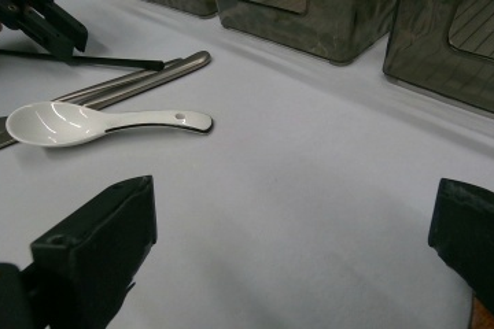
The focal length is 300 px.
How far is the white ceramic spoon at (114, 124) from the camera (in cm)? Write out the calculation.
Physical size ≈ 13.3 cm
Edges: (6, 124), (212, 124)
Size in the image = 212 − 6 = 206 px
Distance = focal length × physical size ÷ size in the image = 300 × 13.3 ÷ 206 = 19.4 cm
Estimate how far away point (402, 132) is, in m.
0.171
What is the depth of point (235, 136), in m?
0.187
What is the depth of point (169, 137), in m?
0.196
